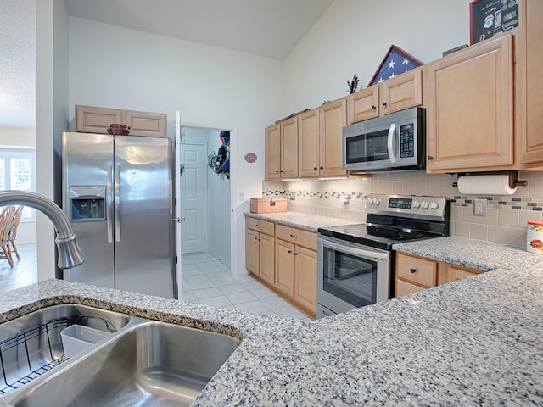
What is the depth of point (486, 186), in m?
1.80
